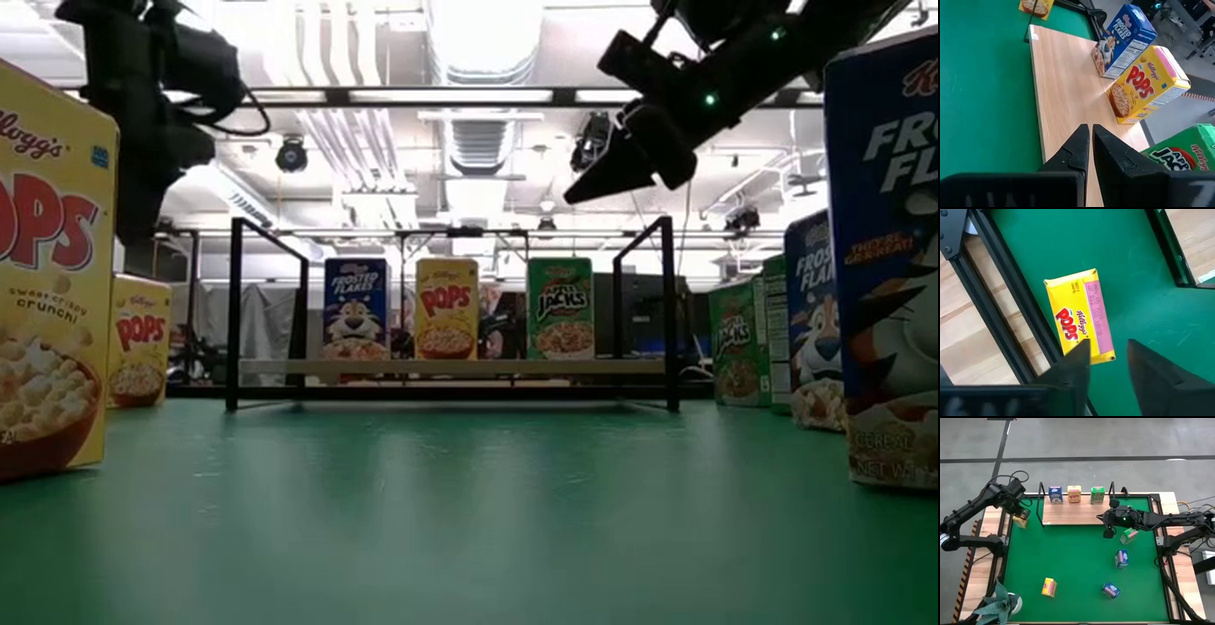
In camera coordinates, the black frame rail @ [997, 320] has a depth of 27.0 cm.
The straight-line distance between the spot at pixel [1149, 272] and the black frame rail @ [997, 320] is 22.3 cm.
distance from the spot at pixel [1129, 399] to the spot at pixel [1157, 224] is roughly 25.0 cm
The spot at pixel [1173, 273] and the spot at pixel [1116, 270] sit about 7.6 cm from each other.
